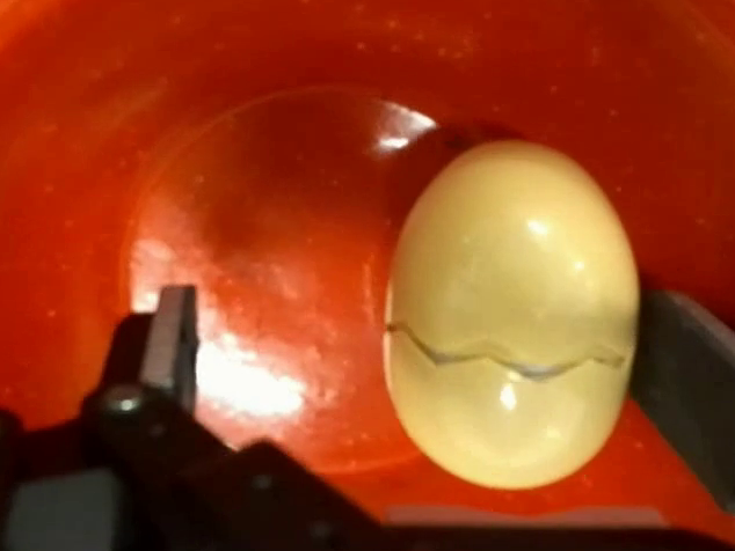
**Question:** If you stretched a string from the red bowl at (350,8) straight to the egg at (510,307), how long would it be?
**Answer:** 5.8 cm

**Question:** wondering how long the egg is
**Answer:** 6.2 cm

**Question:** Could a parallel gripper set to 6 cm close around the egg?
**Answer:** Yes

**Question:** I'd like the distance from the camera to the red bowl.
**Answer:** 14.7 cm

**Question:** Give me the depth of the egg.
**Answer:** 14.5 cm

